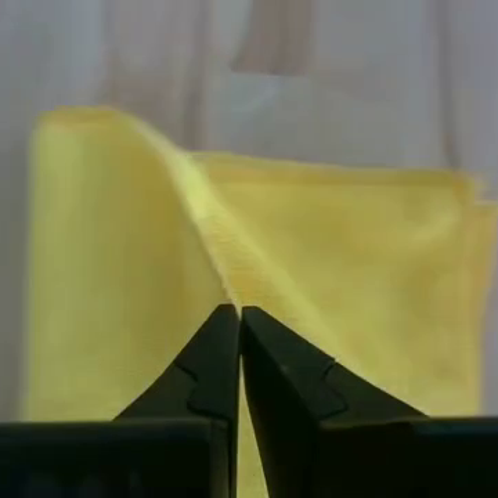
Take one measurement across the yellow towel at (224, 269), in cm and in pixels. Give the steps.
Actual size ≈ 17.2 cm
Edges: (30, 262), (488, 279)
Apparent size = sqrt((488 - 30)^2 + (279 - 262)^2) = 458 px
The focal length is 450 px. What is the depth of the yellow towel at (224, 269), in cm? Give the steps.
Depth = focal length * actual size / apparent size = 450 * 17.2 / 458 = 16.9 cm
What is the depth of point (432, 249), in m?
0.172
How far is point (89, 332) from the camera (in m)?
0.155
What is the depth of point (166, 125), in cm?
17.2
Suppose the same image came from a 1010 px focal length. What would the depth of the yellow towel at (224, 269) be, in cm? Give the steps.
Depth = focal length * actual size / apparent size = 1010 * 17.2 / 458 = 37.9 cm
